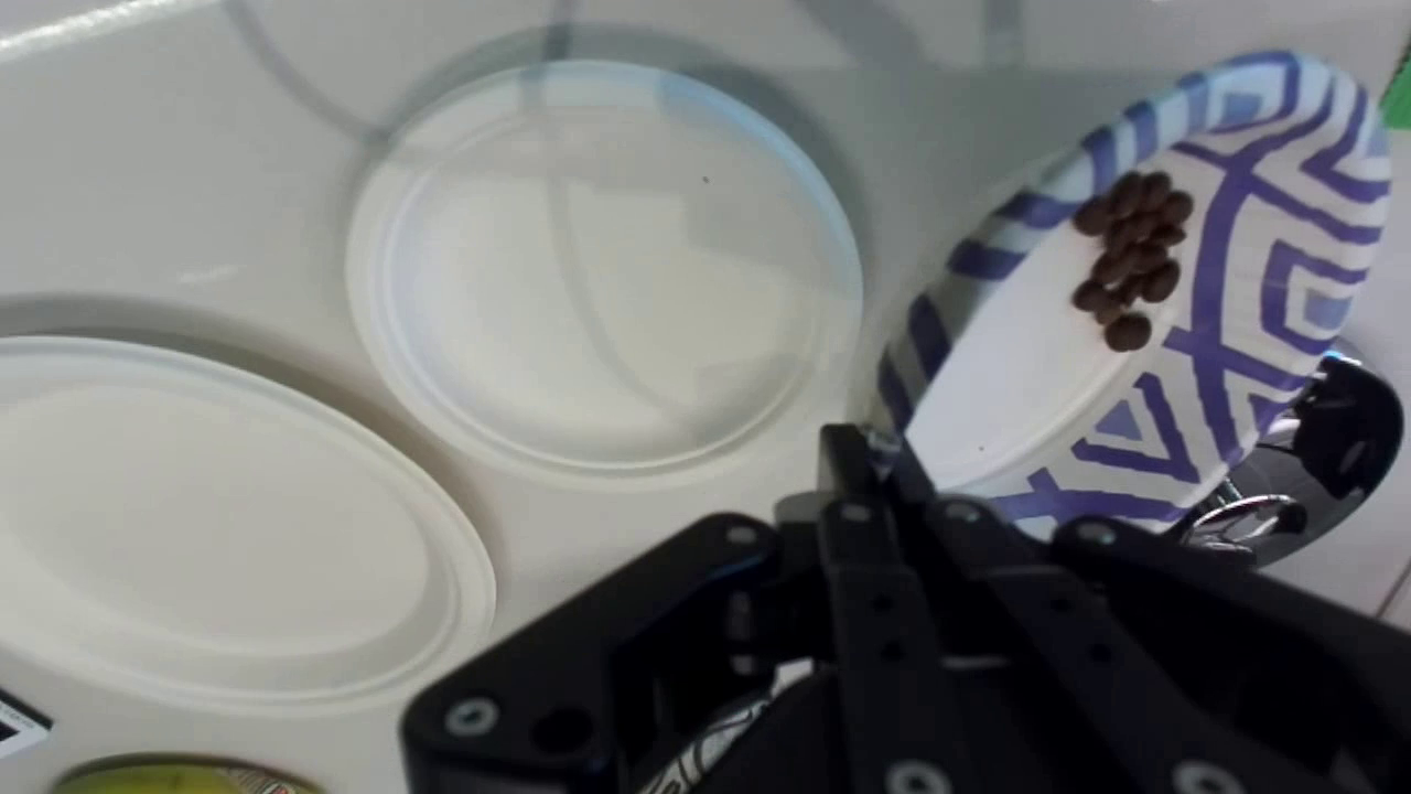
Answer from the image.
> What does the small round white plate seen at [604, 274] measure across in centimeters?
14.5 centimeters
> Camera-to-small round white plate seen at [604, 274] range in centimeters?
23.9 centimeters
